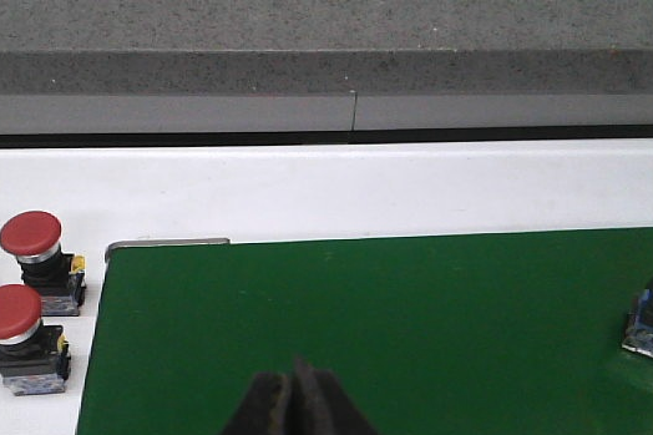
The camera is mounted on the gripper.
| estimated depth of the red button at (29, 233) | 39.0 cm |
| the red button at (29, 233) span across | 3.7 cm |
